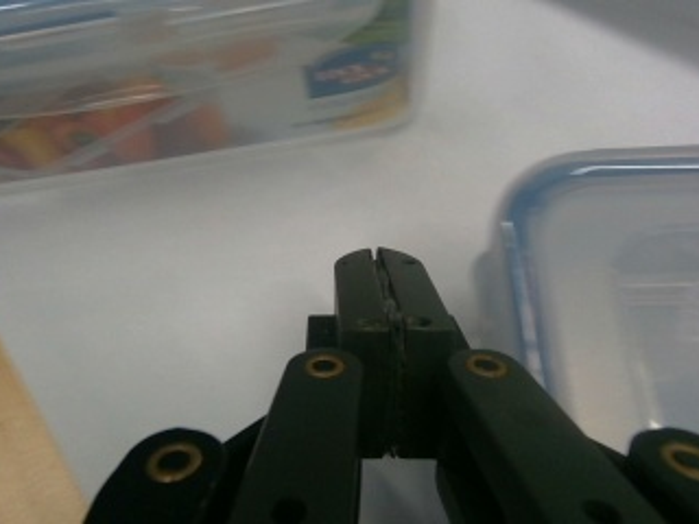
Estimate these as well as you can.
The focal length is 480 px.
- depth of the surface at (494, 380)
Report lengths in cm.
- 6.9 cm
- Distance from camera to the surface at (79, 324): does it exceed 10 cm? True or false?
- true
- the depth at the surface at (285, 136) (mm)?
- 168 mm
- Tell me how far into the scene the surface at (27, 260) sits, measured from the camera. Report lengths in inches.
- 6.2 in
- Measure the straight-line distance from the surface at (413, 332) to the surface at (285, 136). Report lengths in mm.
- 111 mm
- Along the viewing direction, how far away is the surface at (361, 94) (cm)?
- 15.5 cm
